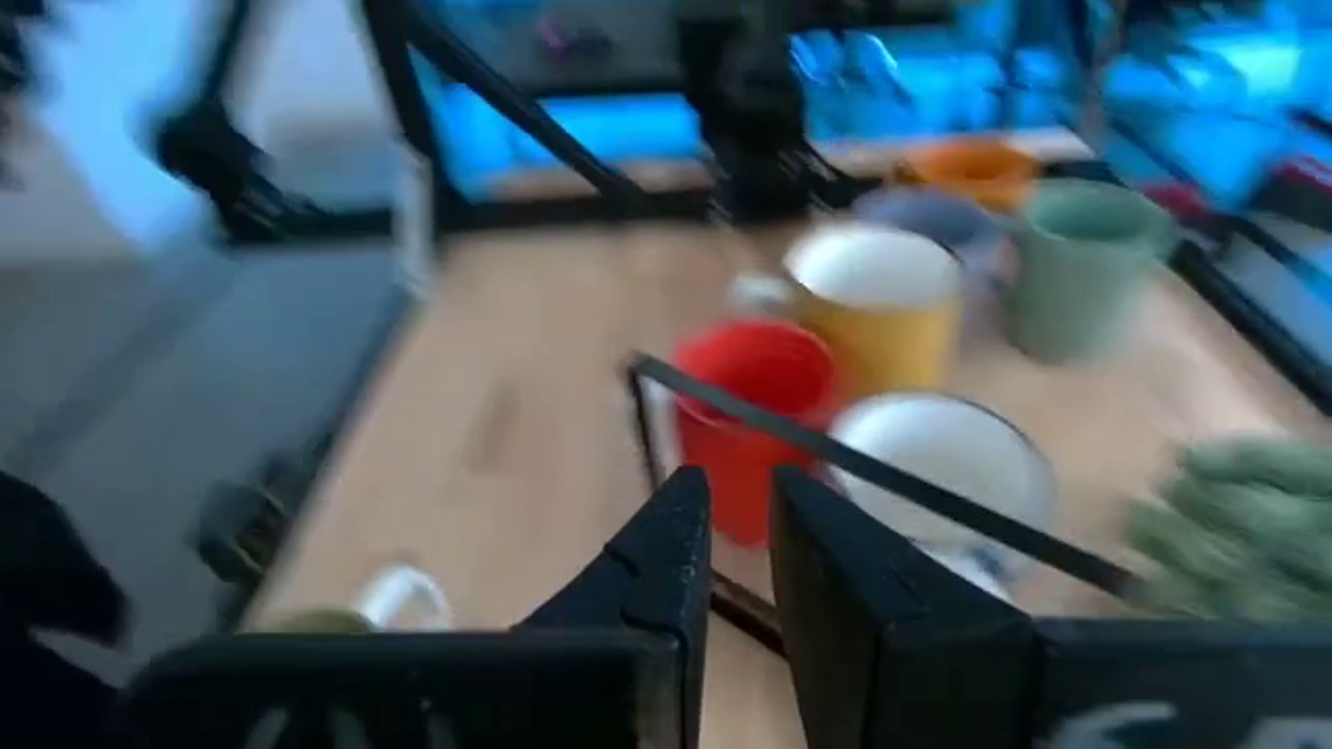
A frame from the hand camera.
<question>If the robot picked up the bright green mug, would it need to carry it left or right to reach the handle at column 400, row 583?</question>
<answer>Left.</answer>
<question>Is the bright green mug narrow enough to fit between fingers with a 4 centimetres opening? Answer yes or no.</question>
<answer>No.</answer>
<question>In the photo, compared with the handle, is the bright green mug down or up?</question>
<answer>Up.</answer>
